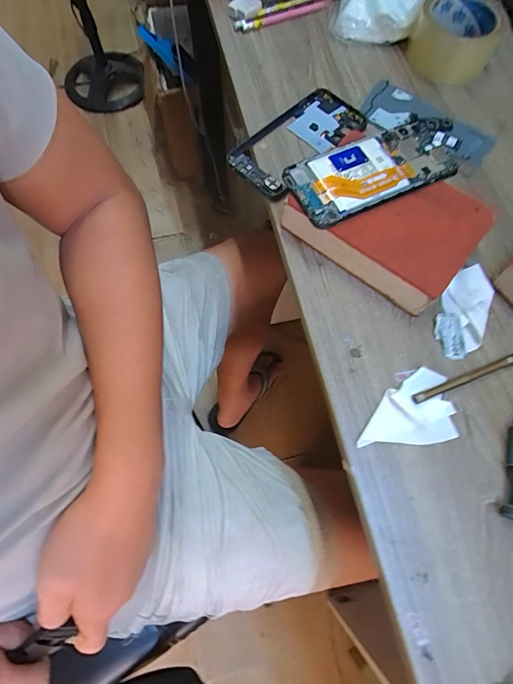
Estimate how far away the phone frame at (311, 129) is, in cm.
42.0
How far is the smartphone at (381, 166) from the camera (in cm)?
35.2
